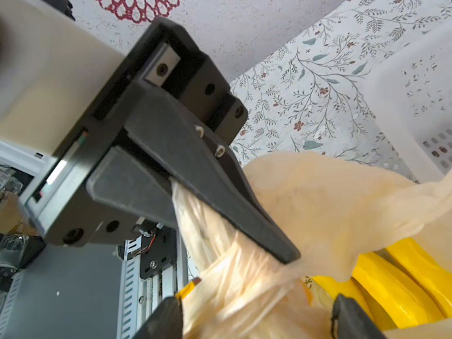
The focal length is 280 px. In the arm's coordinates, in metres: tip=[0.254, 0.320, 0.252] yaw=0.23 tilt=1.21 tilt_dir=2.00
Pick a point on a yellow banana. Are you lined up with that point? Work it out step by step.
Yellow banana: at (421, 309)
Spot straight below the gripper: (262, 315)
Error right in the picture ≈ 0.052 m
Error up in the picture ≈ 0.029 m
Picture right, in the arm's axes = (cos(yaw), sin(yaw)) = (cos(0.23), sin(0.23)) = (0.974, 0.228)
Picture up, in the arm's axes = (-sin(yaw), cos(yaw)) = (-0.228, 0.974)
Move = error right * picture right + error up * picture up = 0.052 * (0.974, 0.228) + 0.029 * (-0.228, 0.974) = (0.044, 0.040) m
Goal = tip + move = (0.254, 0.320) + (0.044, 0.040) = (0.298, 0.360) m
Length of the move = sqrt(0.044^2 + 0.040^2) = 0.059 m
Lined up (within 0.02 m)? 0.059 >= 0.02, so no
